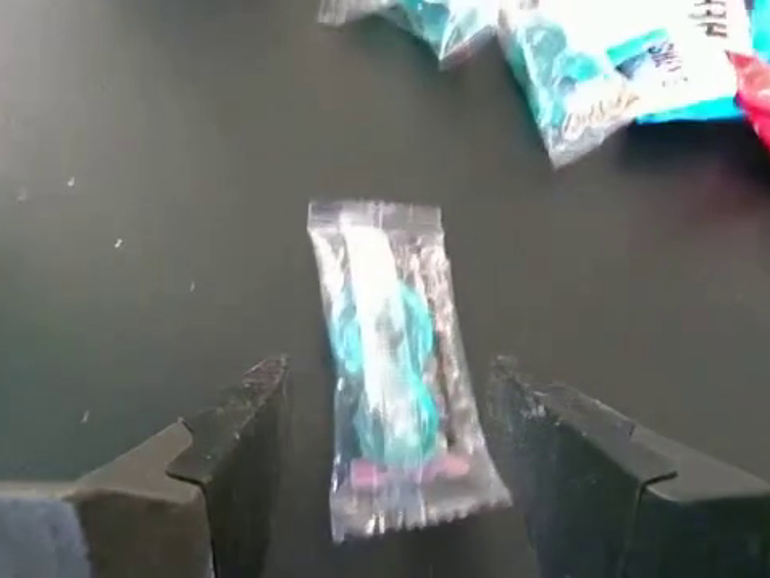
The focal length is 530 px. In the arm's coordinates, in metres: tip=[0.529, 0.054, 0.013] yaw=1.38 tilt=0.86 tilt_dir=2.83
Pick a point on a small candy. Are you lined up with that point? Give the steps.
Small candy: at (386, 362)
Where the gripper would land if lowered vertically: (385, 400)
Gap right in the picture ≈ 0.000 m
Gap up in the picture ≈ 0.009 m
Picture right, in the arm's axes = (cos(yaw), sin(yaw)) = (cos(1.38), sin(1.38)) = (0.190, 0.982)
Picture up, in the arm's axes = (-sin(yaw), cos(yaw)) = (-0.982, 0.190)
Move = gap right × picture right + gap up × picture up = 0.000 × (0.190, 0.982) + 0.009 × (-0.982, 0.190) = (-0.009, 0.002) m
New position = tip + move = (0.529, 0.054) + (-0.009, 0.002) = (0.520, 0.056) m
Length of the move = √((-0.009)² + 0.002²) = 0.009 m
Lined up (within 0.02 m)? 0.009 < 0.02, so yes
